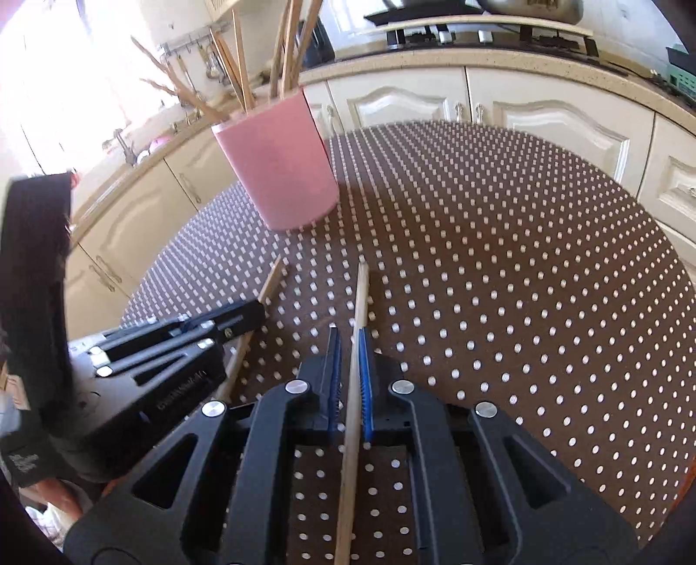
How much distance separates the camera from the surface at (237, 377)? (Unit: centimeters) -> 15.0 centimeters
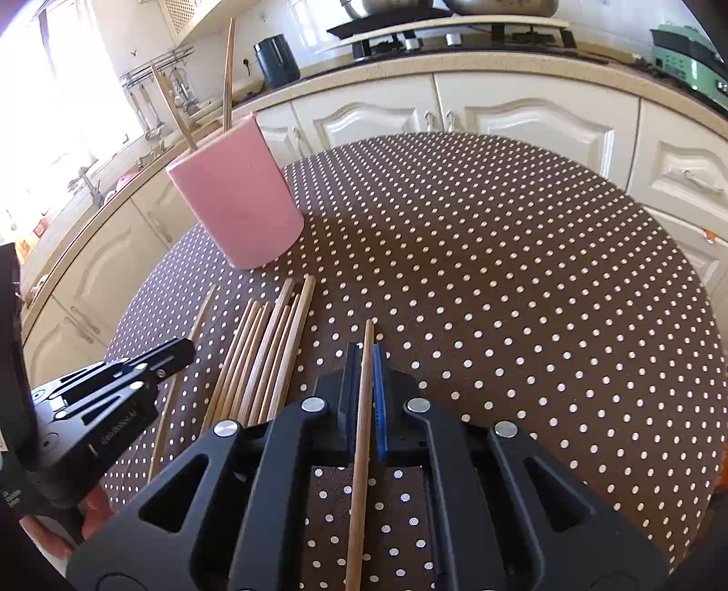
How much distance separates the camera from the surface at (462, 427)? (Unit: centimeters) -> 7.0 centimeters
